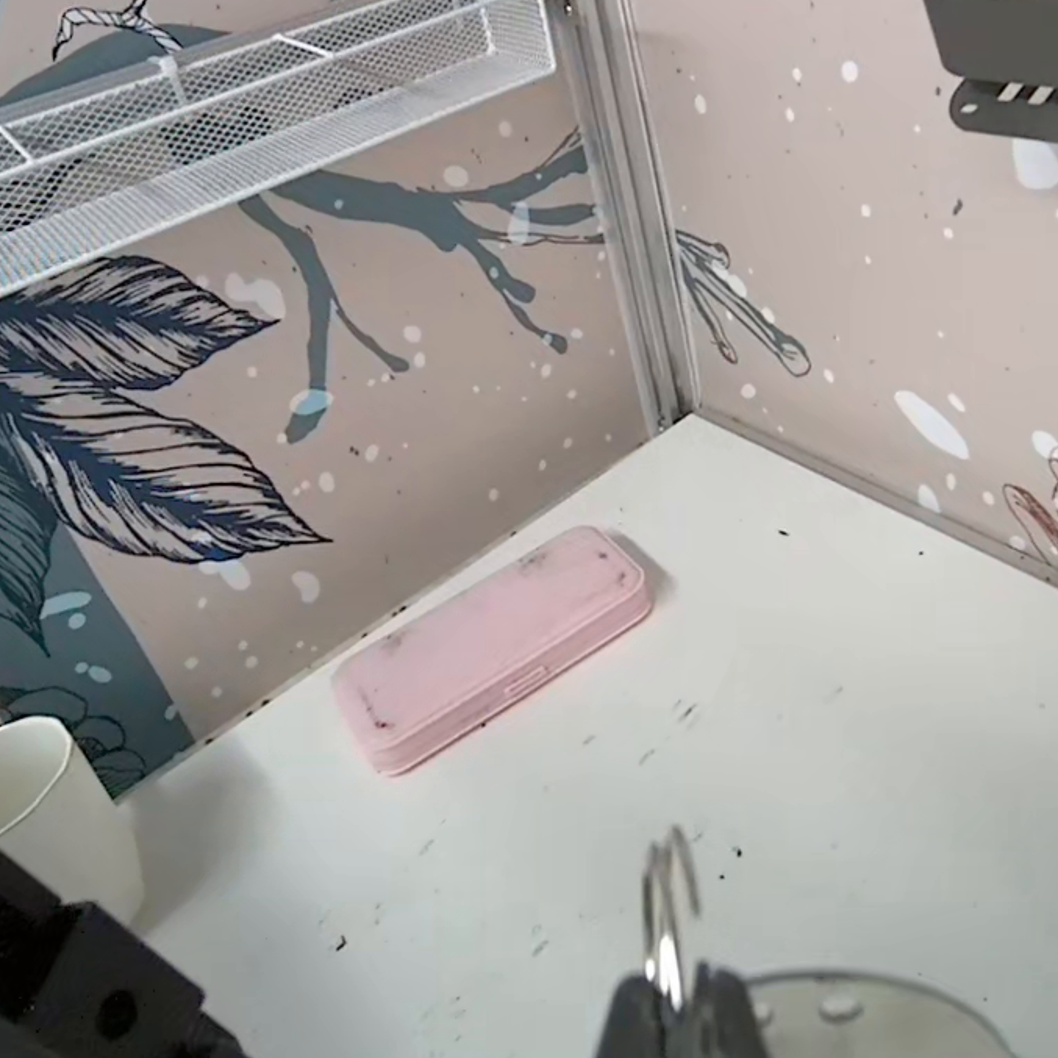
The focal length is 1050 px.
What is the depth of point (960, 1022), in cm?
46.6
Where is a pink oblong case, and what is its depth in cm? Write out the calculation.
Position in the image: (472, 657)
Endpoints: (351, 730), (630, 558)
Apparent size = sqrt((630 - 351)**2 + (730 - 558)**2) = 328 px
Physical size ~ 20.2 cm
Depth = focal length * physical size / apparent size = 1050 * 20.2 / 328 = 64.7 cm
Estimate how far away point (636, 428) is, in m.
0.960
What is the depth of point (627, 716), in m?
0.643
